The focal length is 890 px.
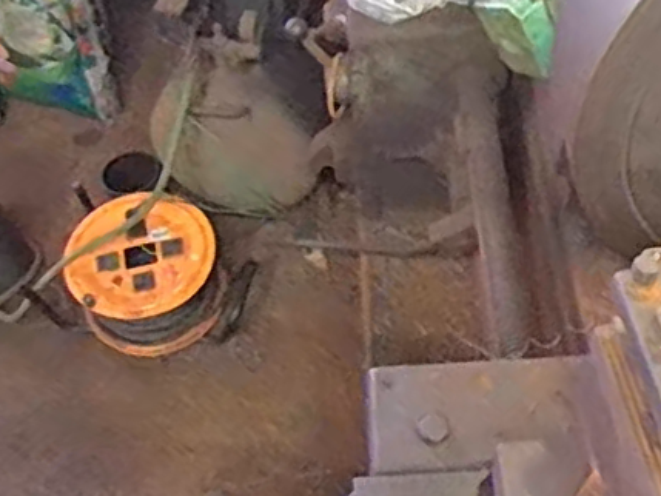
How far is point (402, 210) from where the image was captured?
4.393 ft

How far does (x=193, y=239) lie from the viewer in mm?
1615

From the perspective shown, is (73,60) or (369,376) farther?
(73,60)

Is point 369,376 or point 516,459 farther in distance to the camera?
point 369,376

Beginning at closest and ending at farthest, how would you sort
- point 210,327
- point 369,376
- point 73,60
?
point 369,376
point 210,327
point 73,60

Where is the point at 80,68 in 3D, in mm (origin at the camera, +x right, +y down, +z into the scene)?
(-527, -379, 1885)

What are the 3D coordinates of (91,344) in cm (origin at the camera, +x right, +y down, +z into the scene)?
(-46.1, 18.6, 172.5)

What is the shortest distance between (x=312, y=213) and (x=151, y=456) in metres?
0.558

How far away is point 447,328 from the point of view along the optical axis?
132.0cm

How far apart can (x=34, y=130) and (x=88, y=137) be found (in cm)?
11.5

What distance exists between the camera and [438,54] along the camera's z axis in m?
1.098

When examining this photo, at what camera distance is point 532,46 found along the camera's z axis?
2.546 feet

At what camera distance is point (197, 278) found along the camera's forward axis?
63.46 inches

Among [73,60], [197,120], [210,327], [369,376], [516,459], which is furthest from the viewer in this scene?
[73,60]

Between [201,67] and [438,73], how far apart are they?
52.4 cm

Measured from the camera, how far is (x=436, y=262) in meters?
1.321

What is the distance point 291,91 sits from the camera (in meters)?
1.526

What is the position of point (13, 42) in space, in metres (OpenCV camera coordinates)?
(-0.658, -0.427, 1.857)

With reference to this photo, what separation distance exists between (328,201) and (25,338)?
2.118 ft

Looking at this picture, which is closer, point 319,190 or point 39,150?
point 319,190

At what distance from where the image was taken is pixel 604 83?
57.5 cm

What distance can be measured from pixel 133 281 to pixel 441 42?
0.804m

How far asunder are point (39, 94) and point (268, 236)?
2.005ft
